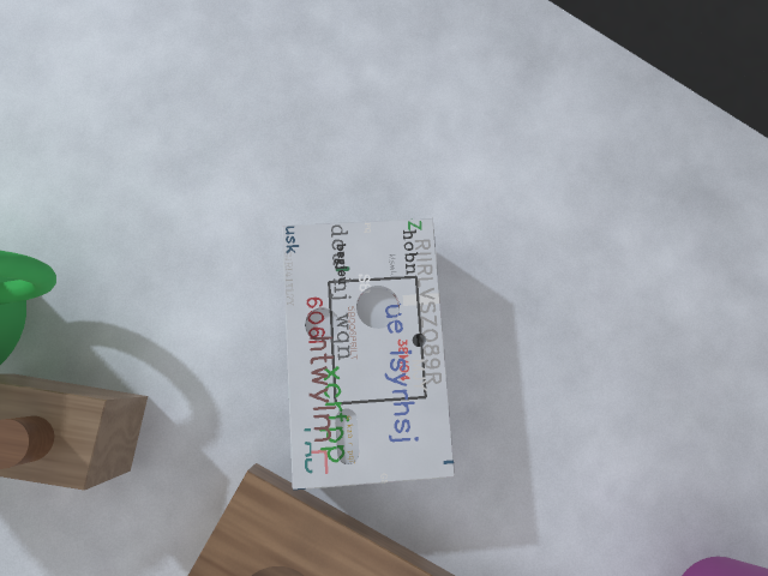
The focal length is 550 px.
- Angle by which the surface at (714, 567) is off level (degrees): 83
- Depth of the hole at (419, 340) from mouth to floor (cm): 1.1
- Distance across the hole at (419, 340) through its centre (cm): 0.6
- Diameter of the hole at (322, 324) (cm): 1.5
